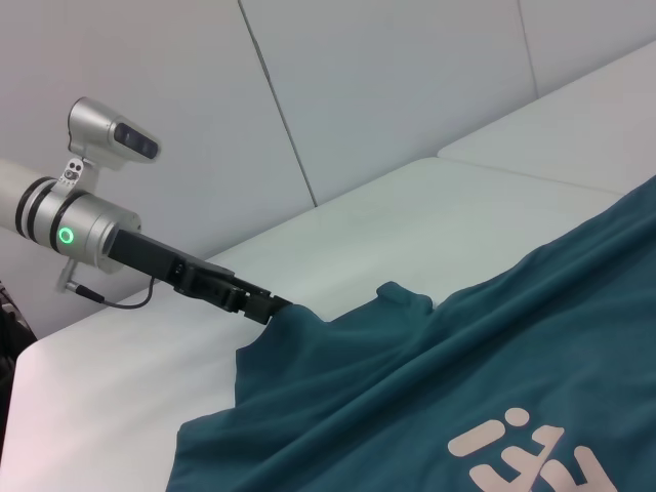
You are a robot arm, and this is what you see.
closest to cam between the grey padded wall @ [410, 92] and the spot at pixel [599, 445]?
The spot at pixel [599, 445] is nearer the lens.
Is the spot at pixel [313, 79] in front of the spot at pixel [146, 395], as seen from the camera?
no
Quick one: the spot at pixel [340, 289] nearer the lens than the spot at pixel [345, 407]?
no
